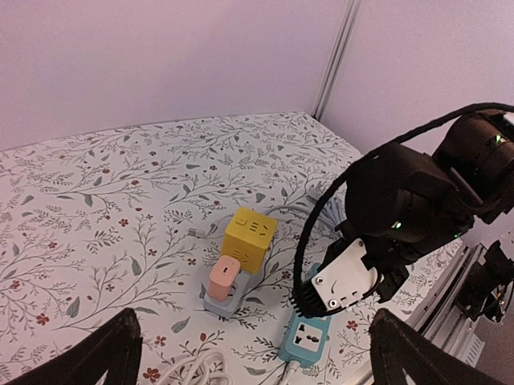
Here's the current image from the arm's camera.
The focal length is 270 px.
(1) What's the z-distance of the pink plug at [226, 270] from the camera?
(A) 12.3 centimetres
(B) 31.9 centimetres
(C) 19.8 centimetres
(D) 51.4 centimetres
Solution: B
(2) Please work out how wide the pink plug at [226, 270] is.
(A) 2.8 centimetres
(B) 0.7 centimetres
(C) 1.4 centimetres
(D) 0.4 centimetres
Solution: A
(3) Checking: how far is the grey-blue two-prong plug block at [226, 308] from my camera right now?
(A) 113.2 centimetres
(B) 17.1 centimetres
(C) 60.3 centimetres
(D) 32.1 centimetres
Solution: D
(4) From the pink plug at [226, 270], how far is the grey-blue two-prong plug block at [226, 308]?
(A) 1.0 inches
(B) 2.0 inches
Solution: B
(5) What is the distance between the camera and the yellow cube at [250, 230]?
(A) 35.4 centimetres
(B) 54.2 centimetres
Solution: A
